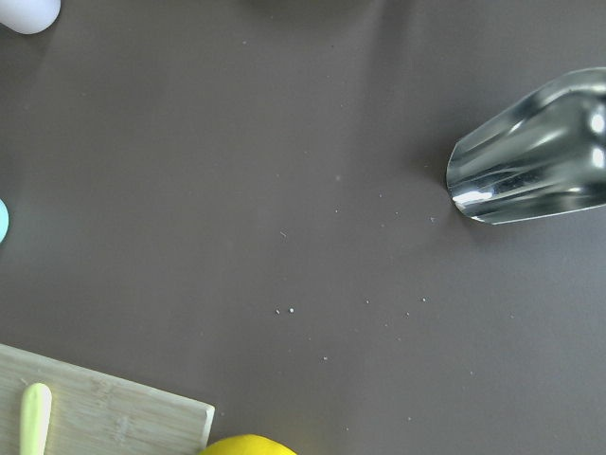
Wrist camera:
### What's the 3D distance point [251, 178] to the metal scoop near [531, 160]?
21.8 cm

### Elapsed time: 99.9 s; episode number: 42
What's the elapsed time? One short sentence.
The elapsed time is 99.9 s.

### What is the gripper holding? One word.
Nothing

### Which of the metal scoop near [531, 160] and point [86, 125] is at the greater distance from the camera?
point [86, 125]

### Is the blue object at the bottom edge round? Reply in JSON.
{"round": true, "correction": "The rounded object at the bottom edge is yellow, not blue."}

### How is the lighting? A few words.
Dim, with some bright reflections

